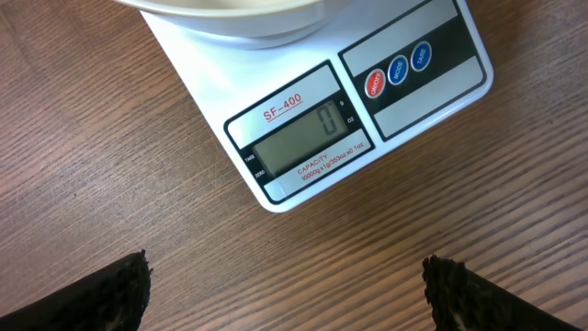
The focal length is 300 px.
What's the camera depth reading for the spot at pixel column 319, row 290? approx. 19.4 cm
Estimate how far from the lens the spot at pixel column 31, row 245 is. approx. 19.1 cm
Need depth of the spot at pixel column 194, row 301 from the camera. approx. 19.5 cm
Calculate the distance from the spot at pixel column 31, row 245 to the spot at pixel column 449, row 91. approx. 27.4 cm
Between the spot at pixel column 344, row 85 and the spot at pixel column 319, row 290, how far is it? approx. 12.9 cm
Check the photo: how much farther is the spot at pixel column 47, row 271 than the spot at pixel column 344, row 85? approx. 3.1 cm
